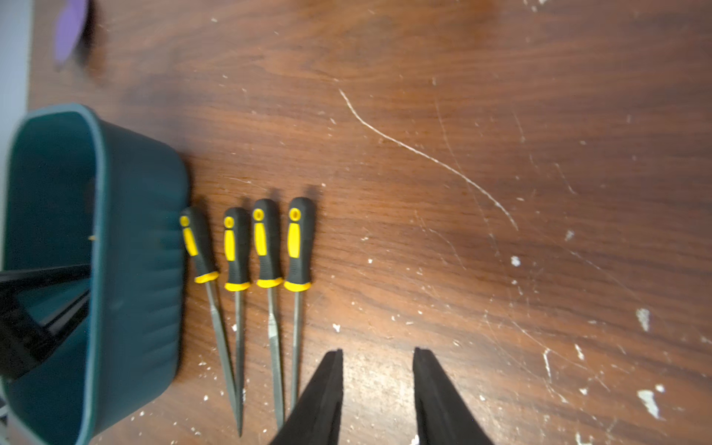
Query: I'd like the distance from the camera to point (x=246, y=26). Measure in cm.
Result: 22.2
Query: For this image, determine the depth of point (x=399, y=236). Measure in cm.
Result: 16.5
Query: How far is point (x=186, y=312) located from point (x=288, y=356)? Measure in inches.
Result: 4.7
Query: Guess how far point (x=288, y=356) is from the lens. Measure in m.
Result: 0.193
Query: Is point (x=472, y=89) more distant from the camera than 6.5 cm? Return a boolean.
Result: true
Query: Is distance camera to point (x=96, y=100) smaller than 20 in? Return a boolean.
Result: true
